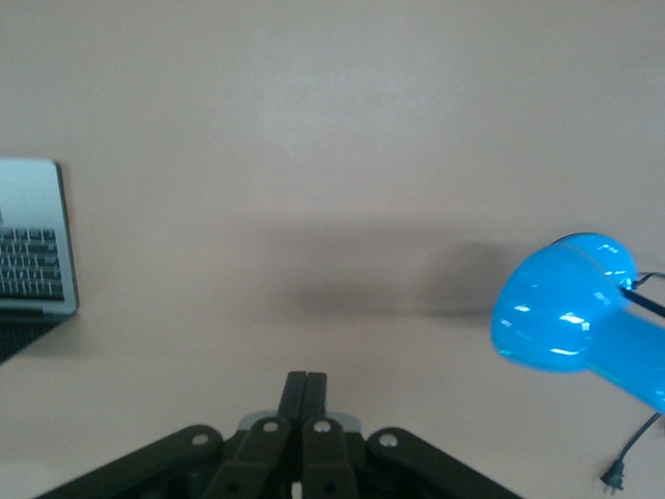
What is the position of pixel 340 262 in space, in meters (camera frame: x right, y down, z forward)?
(0.007, 0.015, 0.545)

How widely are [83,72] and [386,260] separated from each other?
0.450 m

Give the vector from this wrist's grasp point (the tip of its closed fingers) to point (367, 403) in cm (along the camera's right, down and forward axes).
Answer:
(5.9, 16.7, 43.2)

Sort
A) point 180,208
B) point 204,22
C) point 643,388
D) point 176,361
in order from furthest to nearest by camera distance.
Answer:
point 176,361 → point 180,208 → point 204,22 → point 643,388

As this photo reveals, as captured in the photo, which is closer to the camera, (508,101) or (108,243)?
(508,101)

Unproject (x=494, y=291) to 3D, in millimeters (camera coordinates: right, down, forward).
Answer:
(218, 56, 550)

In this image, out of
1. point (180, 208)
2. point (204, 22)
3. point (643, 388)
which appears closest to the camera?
point (643, 388)

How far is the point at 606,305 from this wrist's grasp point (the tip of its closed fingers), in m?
0.261

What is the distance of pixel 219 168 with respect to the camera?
0.519 metres

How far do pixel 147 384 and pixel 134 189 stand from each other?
28.9 centimetres

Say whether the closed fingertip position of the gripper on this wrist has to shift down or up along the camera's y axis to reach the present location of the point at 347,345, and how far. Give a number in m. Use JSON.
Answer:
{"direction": "down", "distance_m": 0.075}

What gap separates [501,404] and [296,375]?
1.684 ft

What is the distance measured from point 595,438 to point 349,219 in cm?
49.9

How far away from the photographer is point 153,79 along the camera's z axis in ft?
1.624

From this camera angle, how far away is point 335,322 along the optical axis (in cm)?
56.6

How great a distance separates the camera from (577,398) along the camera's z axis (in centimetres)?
58.5

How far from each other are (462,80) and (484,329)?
0.331 meters

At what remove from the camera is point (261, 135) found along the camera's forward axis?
50.8 centimetres

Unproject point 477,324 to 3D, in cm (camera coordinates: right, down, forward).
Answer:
(19.9, 10.3, 56.2)

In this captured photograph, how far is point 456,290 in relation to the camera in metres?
0.551

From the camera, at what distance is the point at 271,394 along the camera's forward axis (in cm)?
59.6

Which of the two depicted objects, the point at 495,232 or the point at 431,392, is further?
the point at 431,392

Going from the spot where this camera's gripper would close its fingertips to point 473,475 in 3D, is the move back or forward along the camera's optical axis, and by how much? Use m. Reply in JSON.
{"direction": "back", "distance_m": 0.068}

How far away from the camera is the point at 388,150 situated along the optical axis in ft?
1.668

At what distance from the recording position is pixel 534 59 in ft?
1.571

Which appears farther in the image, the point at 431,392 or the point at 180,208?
the point at 431,392

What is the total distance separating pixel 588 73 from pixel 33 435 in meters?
0.939
